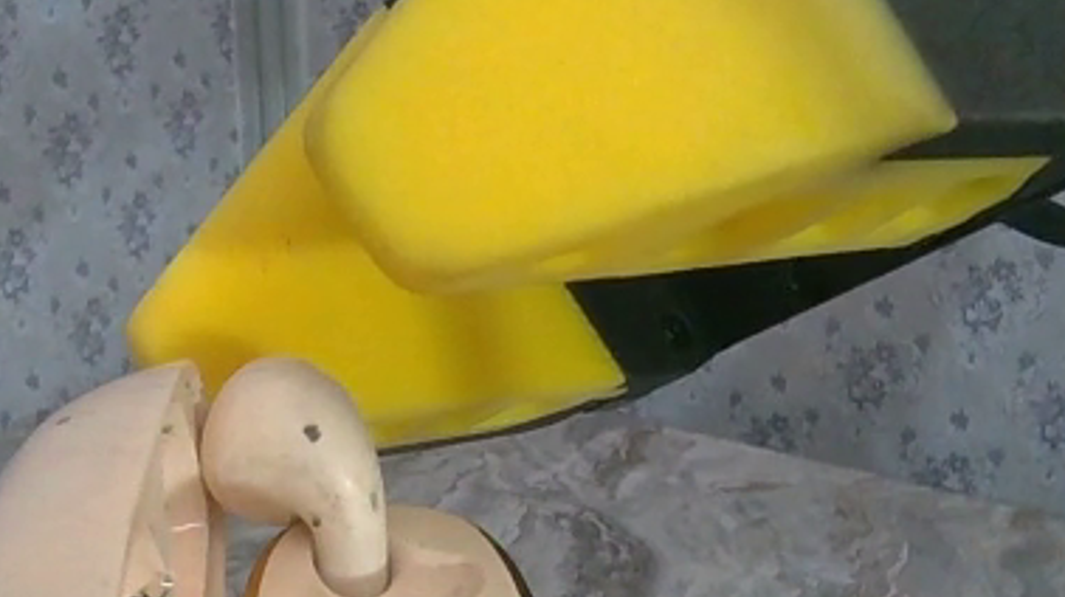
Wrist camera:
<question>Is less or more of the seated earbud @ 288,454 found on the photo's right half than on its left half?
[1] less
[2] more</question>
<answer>[1] less</answer>
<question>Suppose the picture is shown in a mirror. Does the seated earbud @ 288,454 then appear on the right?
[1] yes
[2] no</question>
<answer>[1] yes</answer>
